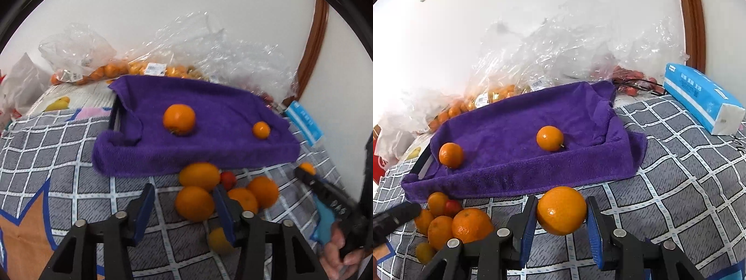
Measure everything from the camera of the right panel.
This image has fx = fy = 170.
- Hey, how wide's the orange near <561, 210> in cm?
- About 3.3 cm across.
